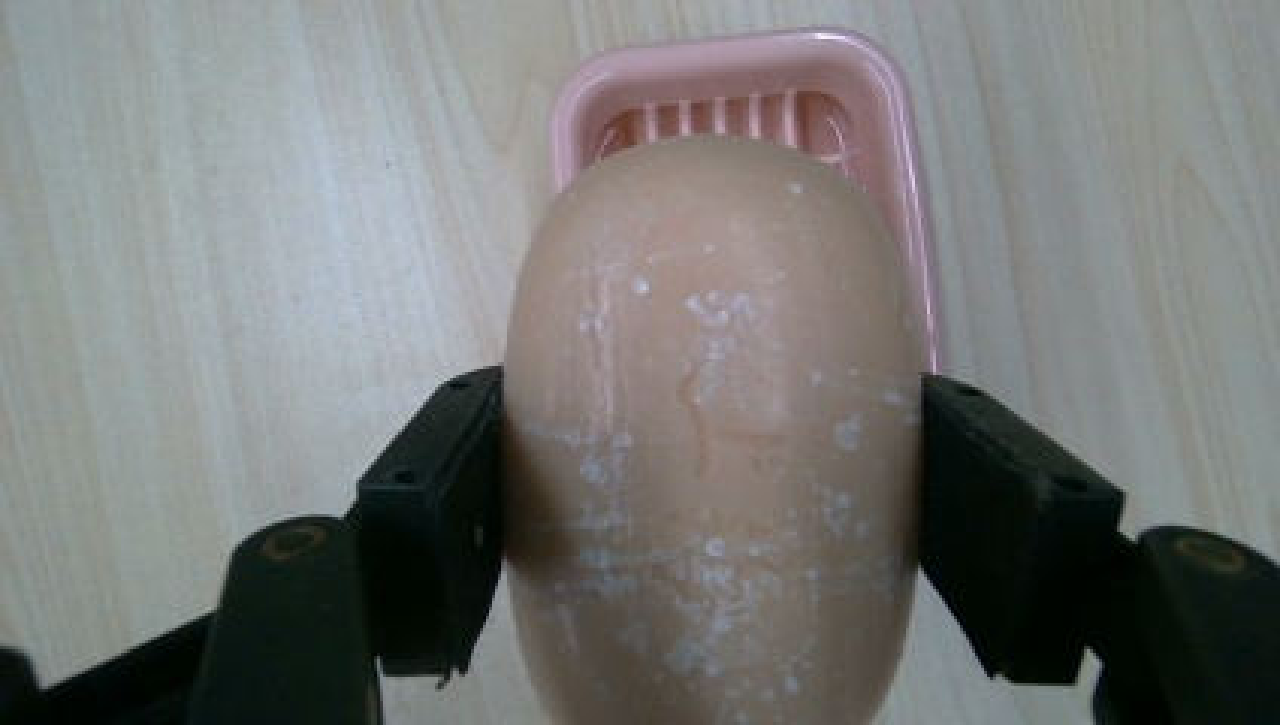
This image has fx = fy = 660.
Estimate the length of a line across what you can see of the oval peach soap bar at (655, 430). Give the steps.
Physical span ≈ 4.8 cm
Edge pixels: (505, 430), (916, 430)
Span in the image = 916 - 505 = 411 px
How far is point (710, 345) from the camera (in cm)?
6.8
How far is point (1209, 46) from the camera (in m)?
0.178
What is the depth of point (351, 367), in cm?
18.2
